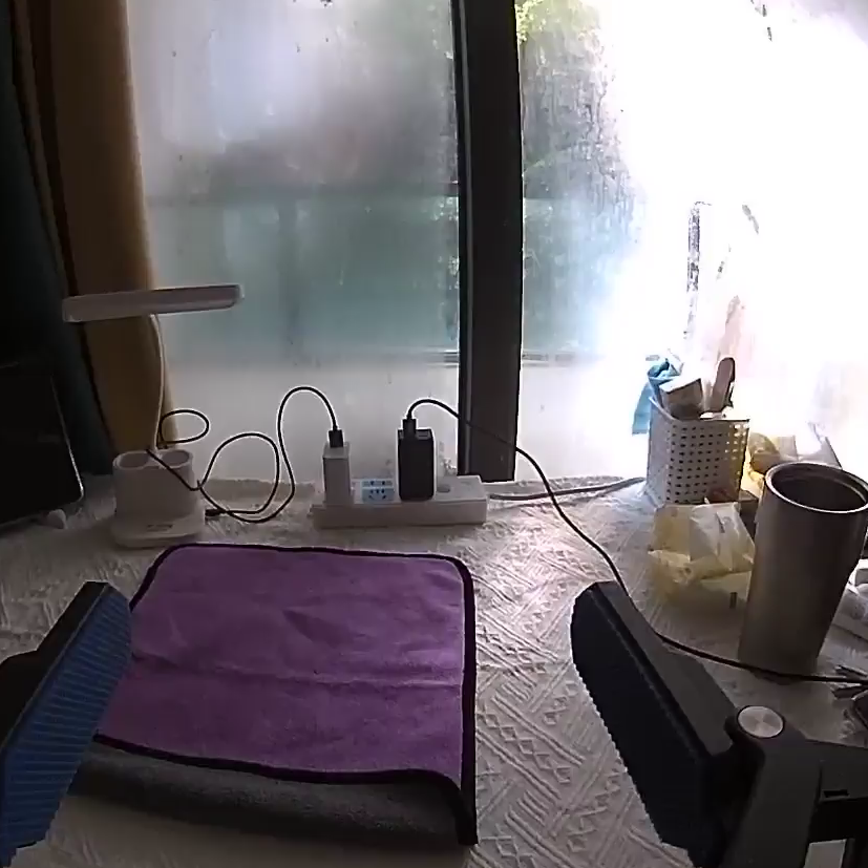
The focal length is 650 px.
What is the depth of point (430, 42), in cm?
73.9
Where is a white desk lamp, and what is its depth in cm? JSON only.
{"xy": [159, 502], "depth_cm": 68.4}
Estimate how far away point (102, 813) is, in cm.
32.1
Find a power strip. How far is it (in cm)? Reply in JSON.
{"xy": [462, 507], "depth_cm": 68.4}
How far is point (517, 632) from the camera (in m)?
0.497
